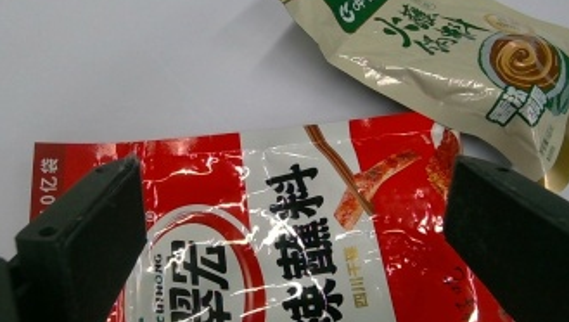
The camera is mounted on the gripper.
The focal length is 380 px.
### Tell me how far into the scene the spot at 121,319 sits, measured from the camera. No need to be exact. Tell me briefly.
Along the camera's viewing axis, the spot at 121,319 is 0.16 metres out.

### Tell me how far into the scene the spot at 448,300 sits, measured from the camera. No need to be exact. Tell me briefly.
Along the camera's viewing axis, the spot at 448,300 is 0.16 metres out.

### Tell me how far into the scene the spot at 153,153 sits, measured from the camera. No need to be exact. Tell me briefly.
Along the camera's viewing axis, the spot at 153,153 is 0.19 metres out.

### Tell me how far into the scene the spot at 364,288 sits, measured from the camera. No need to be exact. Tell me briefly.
Along the camera's viewing axis, the spot at 364,288 is 0.17 metres out.

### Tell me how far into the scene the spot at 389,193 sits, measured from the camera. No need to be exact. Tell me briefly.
Along the camera's viewing axis, the spot at 389,193 is 0.18 metres out.

